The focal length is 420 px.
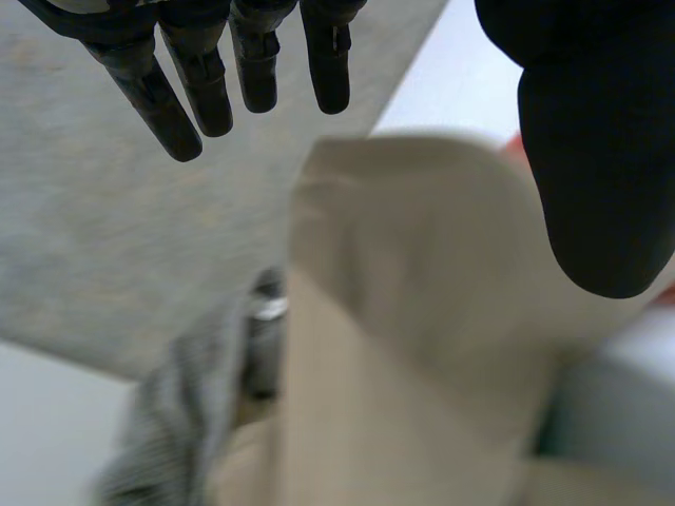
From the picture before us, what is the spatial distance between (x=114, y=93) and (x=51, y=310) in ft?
0.945

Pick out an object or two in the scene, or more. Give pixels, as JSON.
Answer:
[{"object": "grey cloth", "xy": [190, 423]}, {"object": "beige cloth", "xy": [421, 316]}]

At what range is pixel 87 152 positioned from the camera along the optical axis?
1.652ft

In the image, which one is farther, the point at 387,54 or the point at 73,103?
the point at 387,54

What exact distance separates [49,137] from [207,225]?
0.683 feet

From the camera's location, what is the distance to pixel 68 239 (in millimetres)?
519

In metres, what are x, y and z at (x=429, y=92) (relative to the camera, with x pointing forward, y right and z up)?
(0.531, 0.118, 0.212)

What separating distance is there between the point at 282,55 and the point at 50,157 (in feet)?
1.046

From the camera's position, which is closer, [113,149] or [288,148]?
[113,149]

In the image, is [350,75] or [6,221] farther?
[350,75]

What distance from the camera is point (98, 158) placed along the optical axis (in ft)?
1.672

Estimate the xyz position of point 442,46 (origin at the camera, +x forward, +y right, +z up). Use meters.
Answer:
(0.570, 0.144, 0.291)

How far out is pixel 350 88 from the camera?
610 mm

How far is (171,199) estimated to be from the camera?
0.553 m

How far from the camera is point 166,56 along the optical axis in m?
0.511

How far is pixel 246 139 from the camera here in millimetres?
570

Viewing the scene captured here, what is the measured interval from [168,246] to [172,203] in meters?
0.058

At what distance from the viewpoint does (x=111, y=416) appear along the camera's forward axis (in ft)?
1.794
